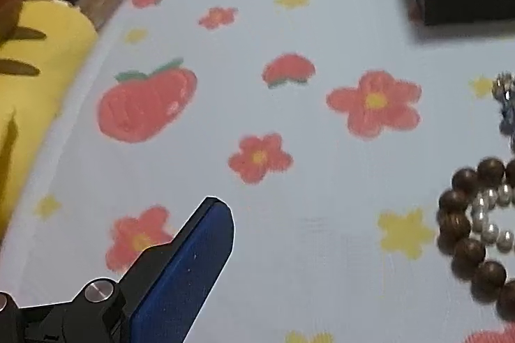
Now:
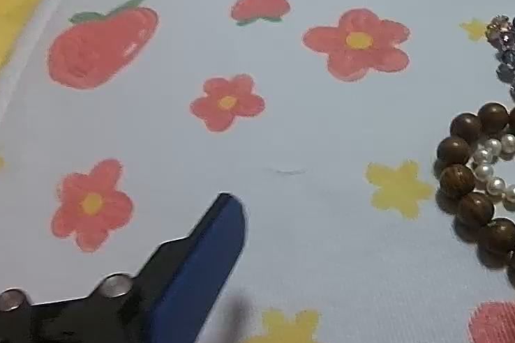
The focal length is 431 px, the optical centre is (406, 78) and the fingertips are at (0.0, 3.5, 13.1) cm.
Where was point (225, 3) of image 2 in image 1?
[257, 65]
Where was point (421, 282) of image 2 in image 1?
[420, 313]
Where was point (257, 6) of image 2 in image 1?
[285, 69]
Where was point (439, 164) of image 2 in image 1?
[440, 212]
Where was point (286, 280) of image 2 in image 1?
[306, 309]
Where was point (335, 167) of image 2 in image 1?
[351, 215]
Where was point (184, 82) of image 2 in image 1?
[222, 139]
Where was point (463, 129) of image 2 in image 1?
[462, 182]
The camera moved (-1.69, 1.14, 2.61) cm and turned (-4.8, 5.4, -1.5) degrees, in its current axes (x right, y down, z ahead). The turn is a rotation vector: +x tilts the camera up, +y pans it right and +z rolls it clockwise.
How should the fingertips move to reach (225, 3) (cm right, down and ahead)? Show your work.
Same point in image 1: (257, 65)
Lens distortion: too large to triangulate
Estimated depth ≈ 24.3 cm
Right of the camera ≈ -11.1 cm
Down from the camera ≈ -4.6 cm
Offset = (right, down, depth) - fingertips = (-11.1, -4.6, 24.3) - (0.0, 3.5, 13.1) = (-11.1, -8.1, 11.2) cm
If I closed now, would that point be between the fingertips? no
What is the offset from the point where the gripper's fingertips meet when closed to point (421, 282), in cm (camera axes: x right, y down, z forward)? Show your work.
Same point in image 1: (420, 313)
Lens distortion: large, but it mostly cancels out here
Without the rotation = (420, 313) rotated by (4.8, -5.4, 1.5) degrees = (374, 268)
Parallax in x = 374 - 421 = -47 px
Pixels from centre = 374 - 406 = -32 px
Depth = (focal length × move right - pixels from centre × move ahead) / parallax = (431 × (-1.69) - (-32) × 2.61) / (-47) = (-728.39 - (-83.52)) / (-47) = -644.87 / (-47) = 13.7 cm
Right of the camera ≈ 0.5 cm
Down from the camera ≈ 7.1 cm
Offset = (right, down, depth) - fingertips = (0.5, 7.1, 13.7) - (0.0, 3.5, 13.1) = (0.5, 3.6, 0.6) cm
If I closed now, would that point be between the fingertips? no
